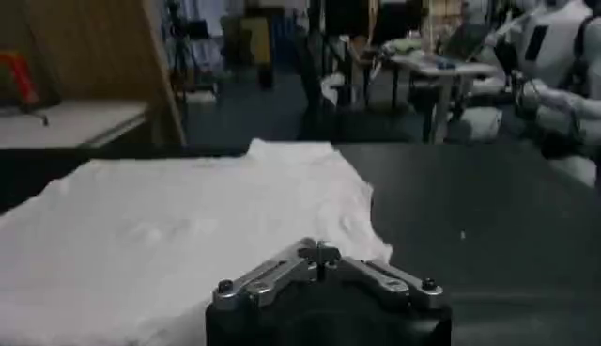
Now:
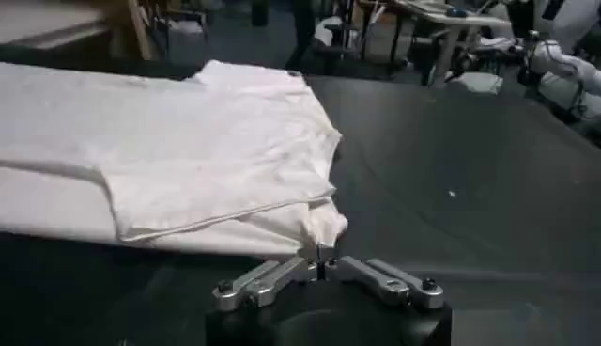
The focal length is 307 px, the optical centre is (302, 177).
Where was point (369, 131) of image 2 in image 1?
[391, 189]
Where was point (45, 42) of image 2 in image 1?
[103, 139]
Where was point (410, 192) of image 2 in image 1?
[432, 237]
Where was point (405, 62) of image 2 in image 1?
[406, 105]
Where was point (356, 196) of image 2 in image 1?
[391, 245]
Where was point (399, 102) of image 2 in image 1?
[411, 160]
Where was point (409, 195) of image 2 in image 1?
[432, 240]
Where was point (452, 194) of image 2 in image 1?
[463, 236]
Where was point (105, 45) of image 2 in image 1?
[147, 130]
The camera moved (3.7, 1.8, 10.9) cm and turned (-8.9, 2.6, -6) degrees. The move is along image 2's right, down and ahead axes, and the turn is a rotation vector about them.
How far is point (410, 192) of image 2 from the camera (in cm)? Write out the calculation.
Same point in image 1: (432, 237)
Lens distortion: small
Without the rotation = (432, 237) rotated by (8.9, -2.6, 6) degrees = (409, 200)
Parallax in y = 200 − 192 = 8 px, too small to triangulate
Estimated depth ≈ 32.9 cm
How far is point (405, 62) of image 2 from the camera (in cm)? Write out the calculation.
Same point in image 1: (406, 105)
Lens distortion: small
Without the rotation = (406, 105) rotated by (8.9, -2.6, 6) degrees = (405, 65)
Parallax in y = 65 − 62 = 3 px, too small to triangulate
Estimated depth ≈ 365.9 cm
